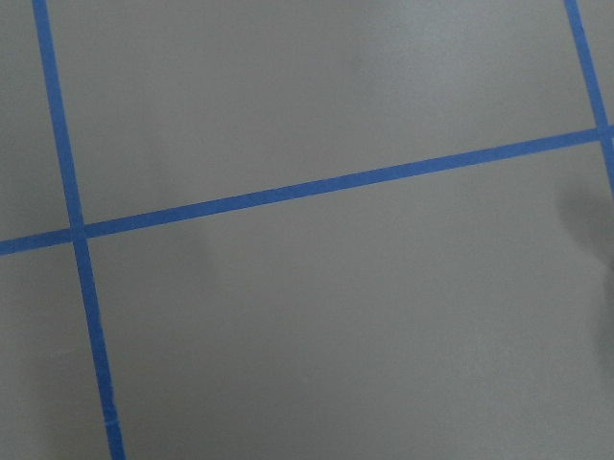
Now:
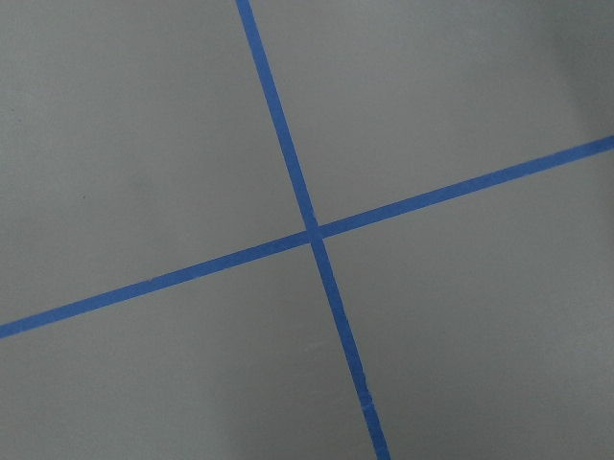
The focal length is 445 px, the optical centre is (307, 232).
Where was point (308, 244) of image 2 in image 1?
[70, 243]
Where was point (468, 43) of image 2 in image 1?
[265, 56]
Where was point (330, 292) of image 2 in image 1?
[87, 297]
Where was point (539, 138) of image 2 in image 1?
[324, 161]
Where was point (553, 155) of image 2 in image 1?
[336, 180]
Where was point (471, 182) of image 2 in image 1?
[250, 198]
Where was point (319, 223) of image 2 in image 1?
[85, 222]
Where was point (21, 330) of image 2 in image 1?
out of view
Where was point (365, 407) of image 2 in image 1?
[108, 423]
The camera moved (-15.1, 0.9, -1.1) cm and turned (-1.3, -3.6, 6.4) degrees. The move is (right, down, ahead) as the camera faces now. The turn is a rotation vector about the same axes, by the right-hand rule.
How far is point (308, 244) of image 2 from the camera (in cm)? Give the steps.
Match in image 1: (70, 243)
Lens distortion: small
Corrected for the turn = (70, 243) rotated by (1.3, 3.6, -6.4) degrees = (107, 257)
Shift in x = 107 - 308 = -201 px
Pixels from centre = 107 - 307 = -200 px
Depth = (focal length * move right - pixels from centre * move ahead) / shift = (445 * (-15.1) - (-200) * (-1.1)) / (-201) = (-6719.5 - 220) / (-201) = -6939.5 / (-201) = 34.5 cm
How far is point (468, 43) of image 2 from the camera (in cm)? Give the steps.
Match in image 1: (265, 56)
Lens distortion: small
Corrected for the turn = (265, 56) rotated by (1.3, 3.6, -6.4) degrees = (273, 49)
Shift in x = 273 - 468 = -195 px
Pixels from centre = 273 - 307 = -34 px
Depth = (focal length * move right - pixels from centre * move ahead) / shift = (445 * (-15.1) - (-34) * (-1.1)) / (-195) = (-6719.5 - 37.4) / (-195) = -6756.9 / (-195) = 34.7 cm
